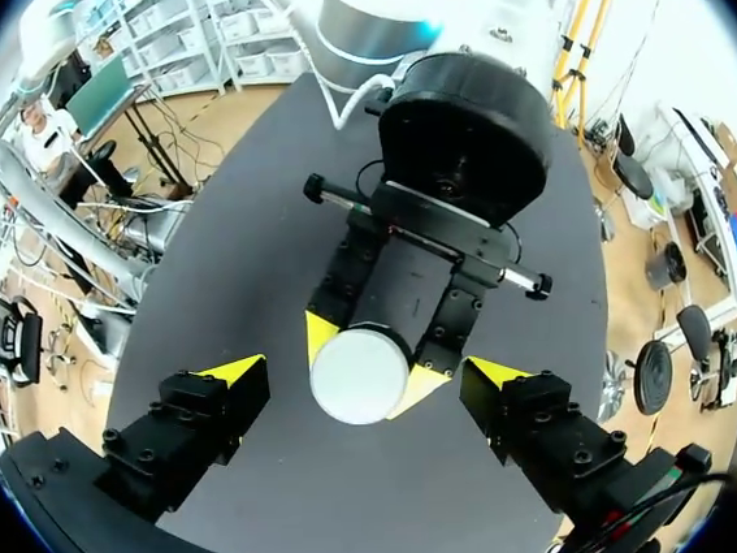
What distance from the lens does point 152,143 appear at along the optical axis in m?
1.00

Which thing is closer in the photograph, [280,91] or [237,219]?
[237,219]

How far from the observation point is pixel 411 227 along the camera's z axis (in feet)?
0.43

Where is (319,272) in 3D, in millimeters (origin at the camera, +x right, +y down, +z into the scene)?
(-60, -5, 327)

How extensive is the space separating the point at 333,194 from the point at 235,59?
7.834 feet

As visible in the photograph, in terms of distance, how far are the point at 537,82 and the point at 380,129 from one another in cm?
10.7

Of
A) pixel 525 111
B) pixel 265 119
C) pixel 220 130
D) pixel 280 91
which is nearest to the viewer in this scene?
pixel 525 111

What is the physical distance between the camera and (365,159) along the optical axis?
1.305 feet

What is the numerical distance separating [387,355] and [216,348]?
0.932 feet

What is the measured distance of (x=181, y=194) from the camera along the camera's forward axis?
1.31 m

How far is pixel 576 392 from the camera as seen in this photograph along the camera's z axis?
256 mm

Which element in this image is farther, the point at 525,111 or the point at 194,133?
the point at 194,133

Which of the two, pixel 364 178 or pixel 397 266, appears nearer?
pixel 397 266

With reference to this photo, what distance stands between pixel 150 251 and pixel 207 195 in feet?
3.03

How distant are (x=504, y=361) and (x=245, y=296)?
0.32 meters

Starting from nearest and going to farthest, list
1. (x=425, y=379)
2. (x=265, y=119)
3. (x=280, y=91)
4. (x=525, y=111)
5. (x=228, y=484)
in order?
1. (x=525, y=111)
2. (x=425, y=379)
3. (x=228, y=484)
4. (x=265, y=119)
5. (x=280, y=91)

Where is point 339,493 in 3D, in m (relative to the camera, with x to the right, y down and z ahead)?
(-0.031, 0.238, 0.229)

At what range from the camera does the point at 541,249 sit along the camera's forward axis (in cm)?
33.5

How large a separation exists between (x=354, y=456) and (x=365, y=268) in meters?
0.22

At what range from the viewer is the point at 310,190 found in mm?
149

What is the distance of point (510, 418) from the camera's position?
6.4 centimetres

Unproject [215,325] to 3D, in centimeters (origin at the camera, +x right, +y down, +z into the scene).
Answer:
(-19.3, 6.4, 30.4)

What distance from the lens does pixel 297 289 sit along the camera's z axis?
320mm
